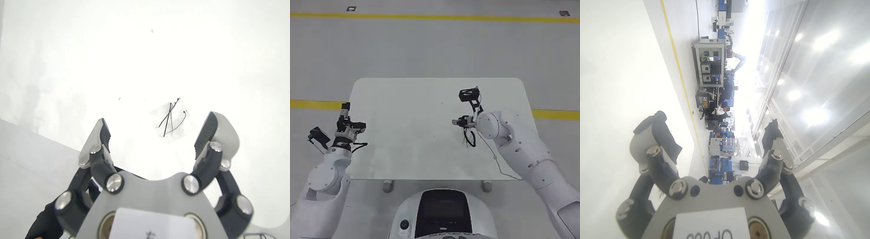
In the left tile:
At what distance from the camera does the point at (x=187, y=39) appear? about 10.2 inches
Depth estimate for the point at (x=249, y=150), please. about 10.2 inches
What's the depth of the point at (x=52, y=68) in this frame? about 12.9 inches
